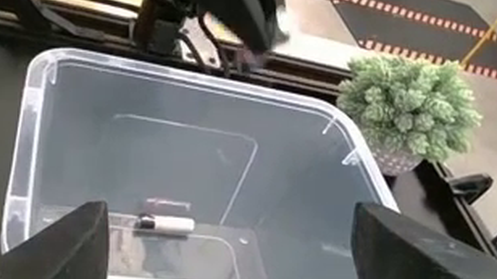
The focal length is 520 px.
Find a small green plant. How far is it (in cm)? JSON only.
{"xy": [407, 99], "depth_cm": 55.2}
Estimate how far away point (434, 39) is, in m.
3.343
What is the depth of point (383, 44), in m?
3.043
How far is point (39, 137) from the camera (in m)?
0.298
